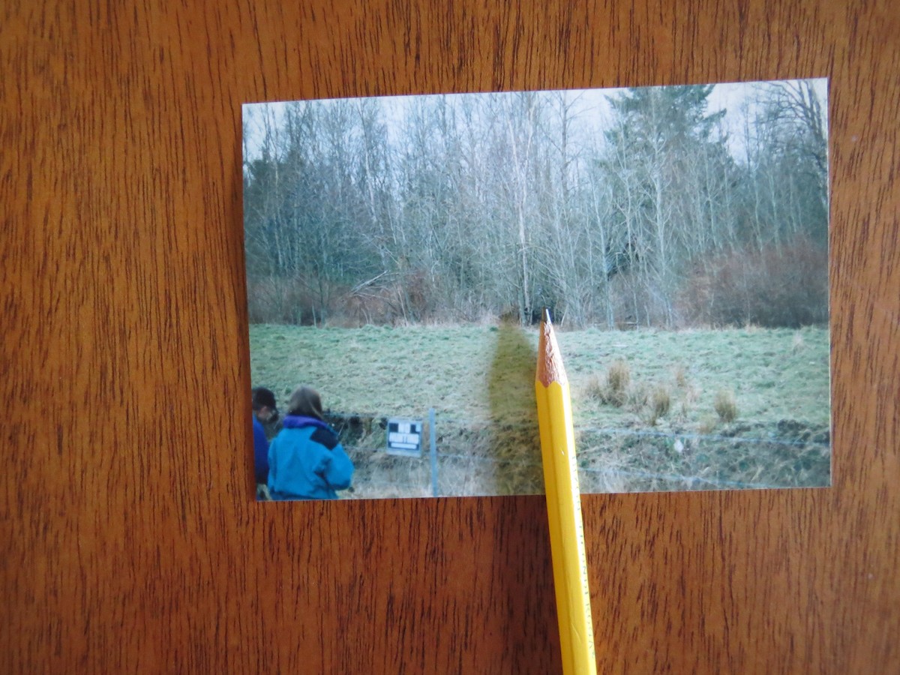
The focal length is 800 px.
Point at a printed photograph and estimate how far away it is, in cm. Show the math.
Location: (526, 237)
Endpoints: (251, 304), (827, 273)
Size in pixels = √((827 − 251)² + (304 − 273)²) = 577 px
True size ≈ 12.7 cm
Depth = focal length × true size / size in pixels = 800 × 12.7 / 577 = 17.6 cm
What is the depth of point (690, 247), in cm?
17.5
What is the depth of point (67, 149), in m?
0.18
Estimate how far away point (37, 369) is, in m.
0.18
